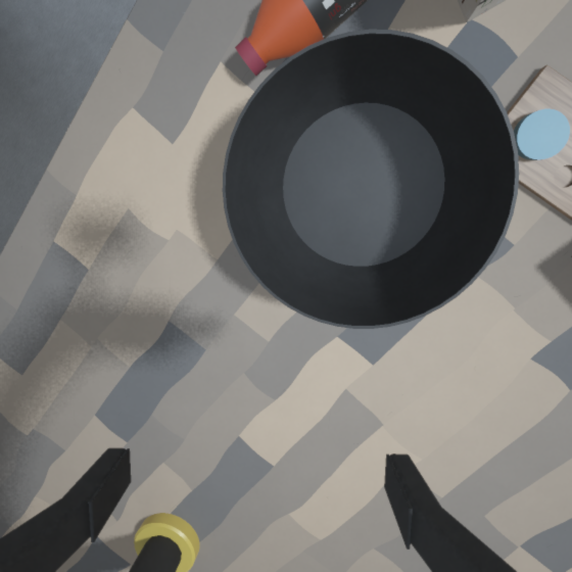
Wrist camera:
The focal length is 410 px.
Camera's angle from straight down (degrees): 18
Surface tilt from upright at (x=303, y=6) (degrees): 70
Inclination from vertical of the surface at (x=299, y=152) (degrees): 90
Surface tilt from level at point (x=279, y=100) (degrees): 85
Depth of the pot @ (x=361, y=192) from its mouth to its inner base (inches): 5.0
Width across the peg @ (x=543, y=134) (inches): 1.6
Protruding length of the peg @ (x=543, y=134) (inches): 0.5
